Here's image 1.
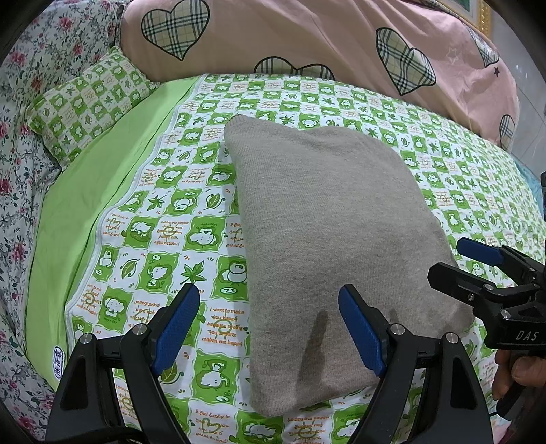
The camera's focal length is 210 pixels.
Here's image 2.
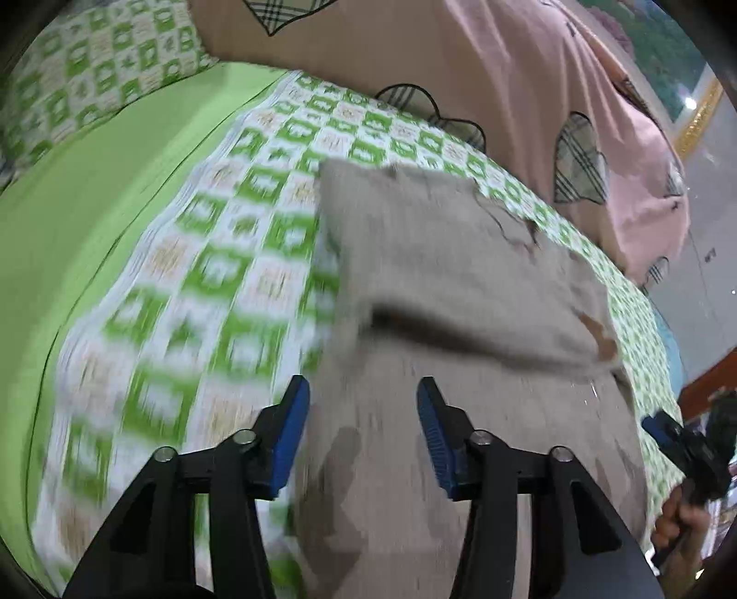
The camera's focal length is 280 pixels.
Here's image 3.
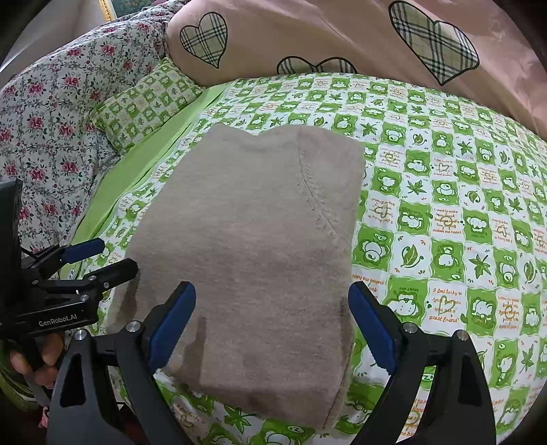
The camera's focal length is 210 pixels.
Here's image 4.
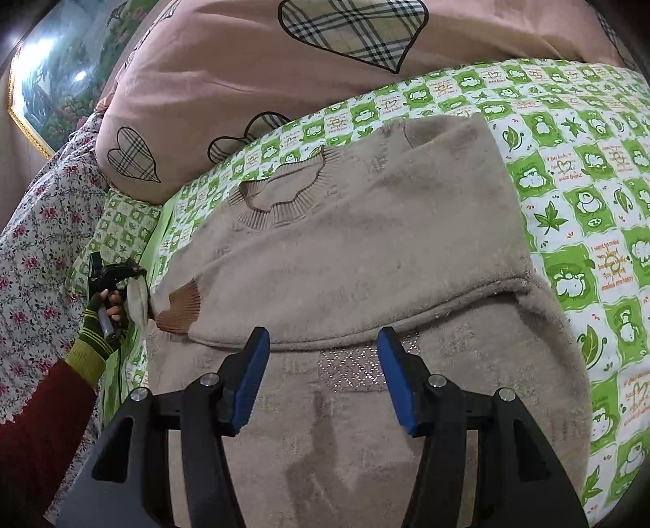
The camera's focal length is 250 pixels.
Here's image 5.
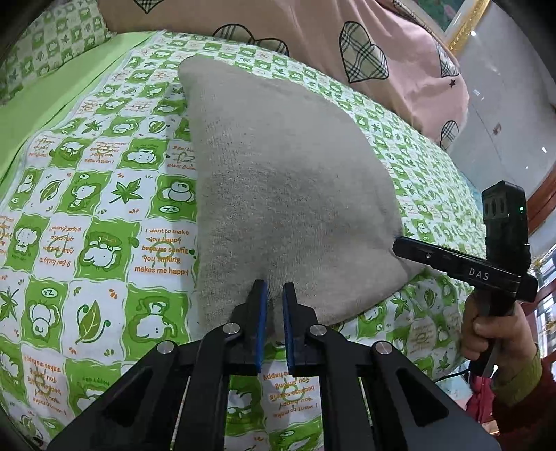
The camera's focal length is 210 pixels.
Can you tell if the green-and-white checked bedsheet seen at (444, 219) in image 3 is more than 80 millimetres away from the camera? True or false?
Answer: true
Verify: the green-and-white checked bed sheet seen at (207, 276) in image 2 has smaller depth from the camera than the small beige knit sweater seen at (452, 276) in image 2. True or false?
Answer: true
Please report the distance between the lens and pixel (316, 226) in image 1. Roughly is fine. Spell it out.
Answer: one hundred fifty-three millimetres
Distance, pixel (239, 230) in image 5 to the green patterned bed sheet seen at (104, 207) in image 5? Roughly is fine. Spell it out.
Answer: one hundred eight millimetres
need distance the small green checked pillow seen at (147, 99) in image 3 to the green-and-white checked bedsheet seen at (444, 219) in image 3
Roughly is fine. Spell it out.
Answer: seven hundred sixty millimetres
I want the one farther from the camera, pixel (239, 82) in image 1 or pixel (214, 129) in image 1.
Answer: pixel (239, 82) in image 1
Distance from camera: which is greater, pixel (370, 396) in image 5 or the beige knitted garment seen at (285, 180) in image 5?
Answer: the beige knitted garment seen at (285, 180) in image 5
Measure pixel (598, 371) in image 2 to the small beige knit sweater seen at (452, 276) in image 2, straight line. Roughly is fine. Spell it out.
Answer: two hundred eighty-nine millimetres
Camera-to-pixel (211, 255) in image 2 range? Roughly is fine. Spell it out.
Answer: one hundred seventy-five millimetres
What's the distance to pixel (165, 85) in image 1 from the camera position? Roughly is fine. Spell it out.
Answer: four hundred thirty millimetres
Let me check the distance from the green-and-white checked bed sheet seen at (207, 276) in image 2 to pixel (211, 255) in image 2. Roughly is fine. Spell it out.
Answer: eighteen millimetres
